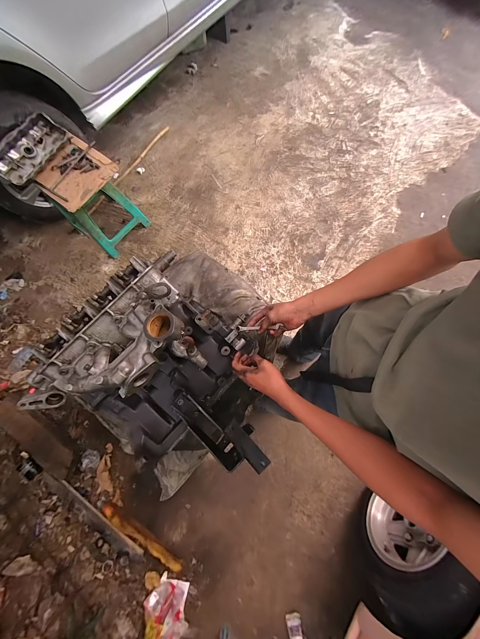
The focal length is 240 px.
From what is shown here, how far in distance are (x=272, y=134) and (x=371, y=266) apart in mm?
1602

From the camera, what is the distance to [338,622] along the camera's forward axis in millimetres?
1141

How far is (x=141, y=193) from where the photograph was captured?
1453 millimetres

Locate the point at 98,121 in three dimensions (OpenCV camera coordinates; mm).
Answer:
(-737, -1036, 1143)

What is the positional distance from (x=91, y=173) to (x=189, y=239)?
57.1 centimetres

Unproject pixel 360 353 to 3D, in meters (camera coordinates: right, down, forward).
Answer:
(0.206, 0.054, 0.415)

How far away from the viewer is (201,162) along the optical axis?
1482 mm

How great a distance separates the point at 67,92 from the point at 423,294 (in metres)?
1.583

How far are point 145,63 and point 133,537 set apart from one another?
2327mm

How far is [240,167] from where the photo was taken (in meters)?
1.481

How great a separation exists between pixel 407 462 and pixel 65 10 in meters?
2.154

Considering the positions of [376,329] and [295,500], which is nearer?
[376,329]

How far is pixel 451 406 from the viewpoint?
0.865 ft

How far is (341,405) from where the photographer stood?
0.478 metres

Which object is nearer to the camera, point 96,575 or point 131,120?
point 96,575

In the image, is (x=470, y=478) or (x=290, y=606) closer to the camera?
(x=470, y=478)

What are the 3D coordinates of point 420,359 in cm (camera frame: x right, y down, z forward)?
(23.7, 5.0, 31.9)

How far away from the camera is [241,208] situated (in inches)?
56.59

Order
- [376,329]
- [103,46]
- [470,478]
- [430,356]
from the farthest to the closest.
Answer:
1. [103,46]
2. [376,329]
3. [430,356]
4. [470,478]

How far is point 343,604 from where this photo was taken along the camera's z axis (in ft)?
3.783

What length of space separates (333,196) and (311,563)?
1.908m

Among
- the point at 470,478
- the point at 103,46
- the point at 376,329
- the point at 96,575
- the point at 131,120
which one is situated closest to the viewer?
the point at 470,478

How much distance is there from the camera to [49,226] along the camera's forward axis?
1.369 metres
